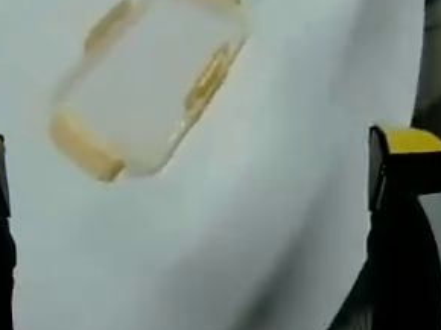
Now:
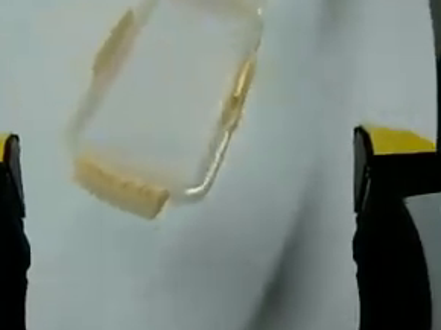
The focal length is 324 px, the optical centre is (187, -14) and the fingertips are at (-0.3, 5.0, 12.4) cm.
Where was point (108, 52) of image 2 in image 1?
[100, 33]
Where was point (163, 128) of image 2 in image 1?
[134, 106]
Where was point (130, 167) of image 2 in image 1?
[95, 133]
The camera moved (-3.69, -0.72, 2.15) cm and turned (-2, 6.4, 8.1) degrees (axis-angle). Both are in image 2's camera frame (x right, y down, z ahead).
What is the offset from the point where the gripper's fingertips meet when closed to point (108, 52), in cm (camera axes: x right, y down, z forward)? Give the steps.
In image 1: (100, 33)
Lens distortion: small
Without the rotation = (100, 33) rotated by (2, -6.4, -8.1) degrees = (68, 38)
Parallax in x = 68 - 108 = -40 px
Pixels from centre = 68 - 187 = -119 px
Depth = (focal length * move right - pixels from centre * move ahead) / parallax = (324 * (-3.69) - (-119) * 2.15) / (-40) = (-1195.56 - (-255.85)) / (-40) = -939.71 / (-40) = 23.5 cm
Right of the camera ≈ -5.9 cm
Down from the camera ≈ 5.0 cm
Offset = (right, down, depth) - fingertips = (-5.9, 5.0, 23.5) - (-0.3, 5.0, 12.4) = (-5.6, 0.0, 11.1) cm
Between the fingers? no
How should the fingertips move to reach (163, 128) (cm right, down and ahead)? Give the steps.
In image 1: (134, 106)
Lens distortion: noticeable, but triangulation still works here
Without the rotation = (134, 106) rotated by (2, -6.4, -8.1) degrees = (114, 105)
Parallax in x = 114 - 163 = -49 px
Pixels from centre = 114 - 187 = -73 px
Depth = (focal length * move right - pixels from centre * move ahead) / parallax = (324 * (-3.69) - (-73) * 2.15) / (-49) = (-1195.56 - (-156.95)) / (-49) = -1038.61 / (-49) = 21.2 cm
Right of the camera ≈ -1.7 cm
Down from the camera ≈ 10.0 cm
Offset = (right, down, depth) - fingertips = (-1.7, 10.0, 21.2) - (-0.3, 5.0, 12.4) = (-1.4, 5.0, 8.8) cm
Between the fingers? no
